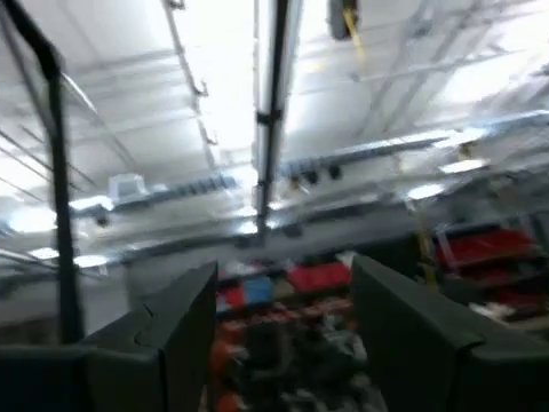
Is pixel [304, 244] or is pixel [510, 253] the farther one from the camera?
Pixel [304, 244].

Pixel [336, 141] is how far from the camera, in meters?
4.26 metres.

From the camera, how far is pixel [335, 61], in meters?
3.05 metres.

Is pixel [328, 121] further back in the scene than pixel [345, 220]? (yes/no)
No.

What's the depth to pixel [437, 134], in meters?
4.38 metres.

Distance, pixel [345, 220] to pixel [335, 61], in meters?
2.63 metres.

